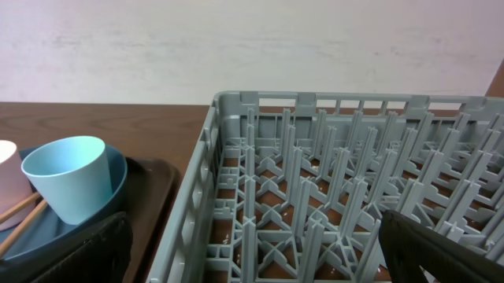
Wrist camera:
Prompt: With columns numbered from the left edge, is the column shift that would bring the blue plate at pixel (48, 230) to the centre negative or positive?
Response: positive

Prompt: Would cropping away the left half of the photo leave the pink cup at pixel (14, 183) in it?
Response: no

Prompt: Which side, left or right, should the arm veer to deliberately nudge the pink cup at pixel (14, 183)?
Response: left

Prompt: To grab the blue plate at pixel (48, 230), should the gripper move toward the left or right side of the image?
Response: left

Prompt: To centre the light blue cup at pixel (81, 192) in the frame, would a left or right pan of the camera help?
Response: left

